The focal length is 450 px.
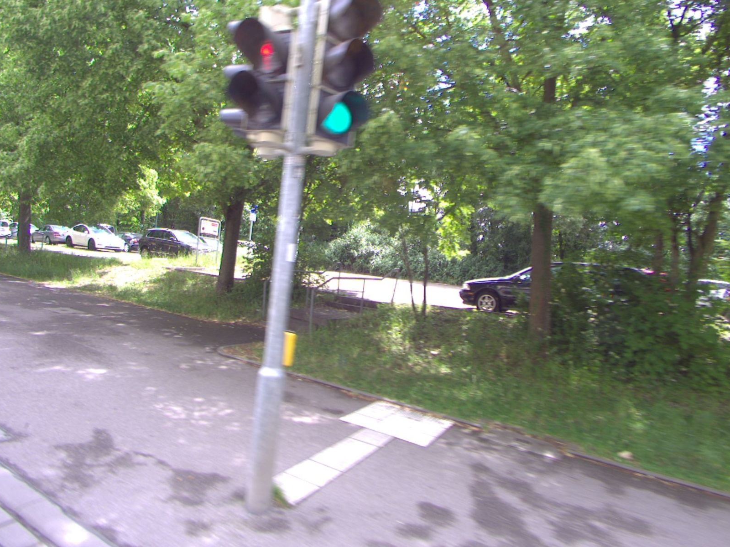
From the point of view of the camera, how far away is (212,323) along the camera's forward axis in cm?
916

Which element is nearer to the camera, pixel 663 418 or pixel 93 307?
pixel 663 418

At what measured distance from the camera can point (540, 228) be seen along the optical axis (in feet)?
26.6

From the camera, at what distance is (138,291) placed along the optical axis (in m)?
12.3

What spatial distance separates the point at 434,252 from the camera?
5503mm

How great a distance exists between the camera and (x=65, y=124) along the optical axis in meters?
8.88

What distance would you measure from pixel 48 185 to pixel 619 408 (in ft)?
30.3

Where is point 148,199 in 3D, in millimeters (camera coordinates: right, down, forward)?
(-9914, -3225, 20228)

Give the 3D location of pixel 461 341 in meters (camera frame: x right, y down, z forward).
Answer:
(1.82, 1.23, 8.57)

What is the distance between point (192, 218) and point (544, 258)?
3756 centimetres

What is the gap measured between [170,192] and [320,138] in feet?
36.7

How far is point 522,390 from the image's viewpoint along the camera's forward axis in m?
6.13

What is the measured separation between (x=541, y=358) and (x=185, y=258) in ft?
49.2

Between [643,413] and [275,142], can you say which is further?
[643,413]

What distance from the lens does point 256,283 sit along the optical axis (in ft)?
38.5

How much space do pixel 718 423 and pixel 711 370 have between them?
998 mm

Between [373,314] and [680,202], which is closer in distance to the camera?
[680,202]

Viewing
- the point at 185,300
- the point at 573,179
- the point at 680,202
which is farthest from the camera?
the point at 185,300

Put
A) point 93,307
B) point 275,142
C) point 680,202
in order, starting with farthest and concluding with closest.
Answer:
point 93,307 > point 680,202 > point 275,142

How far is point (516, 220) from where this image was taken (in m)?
3.96

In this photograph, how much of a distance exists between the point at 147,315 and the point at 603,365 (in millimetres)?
8534

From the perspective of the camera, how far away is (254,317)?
10.3 m

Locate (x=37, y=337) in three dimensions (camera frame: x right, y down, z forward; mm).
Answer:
(-4626, 861, 6136)
